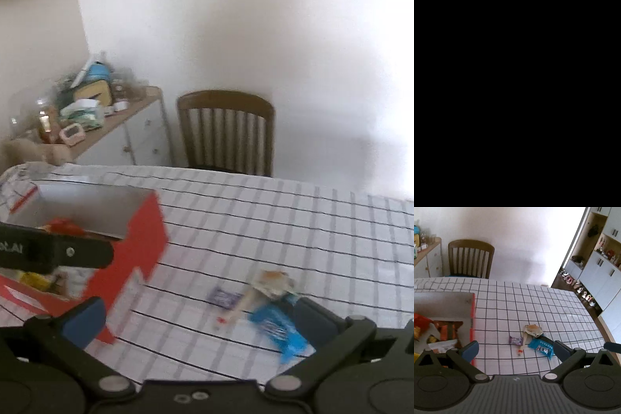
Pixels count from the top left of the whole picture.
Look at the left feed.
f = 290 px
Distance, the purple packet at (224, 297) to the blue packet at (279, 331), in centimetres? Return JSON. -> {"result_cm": 9.0}
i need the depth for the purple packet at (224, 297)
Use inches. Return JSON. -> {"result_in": 14.3}
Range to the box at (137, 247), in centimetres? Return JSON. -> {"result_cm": 37.5}
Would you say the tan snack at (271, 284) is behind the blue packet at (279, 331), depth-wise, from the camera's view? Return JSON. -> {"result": true}
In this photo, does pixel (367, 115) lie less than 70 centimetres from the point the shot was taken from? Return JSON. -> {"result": false}
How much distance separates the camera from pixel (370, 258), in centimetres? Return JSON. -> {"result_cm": 39.2}
